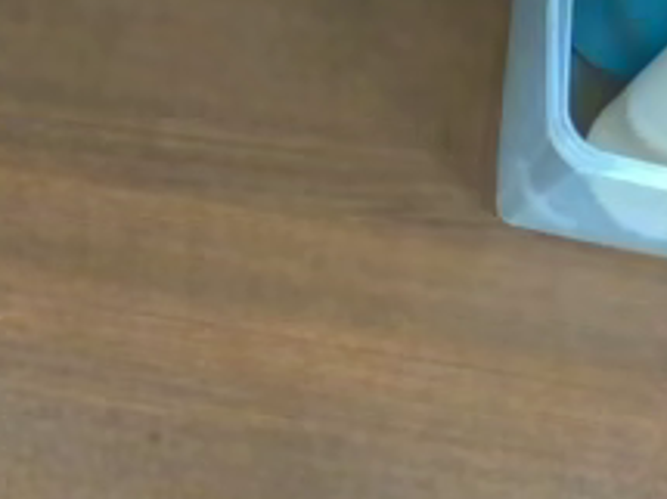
the spot at (103, 69) depth value - 45.6 cm.
the spot at (20, 144) depth value - 43.8 cm.
the spot at (420, 280) depth value - 45.1 cm.
the spot at (482, 196) depth value - 46.9 cm.
the spot at (66, 404) depth value - 40.5 cm.
the spot at (97, 113) depth value - 44.9 cm.
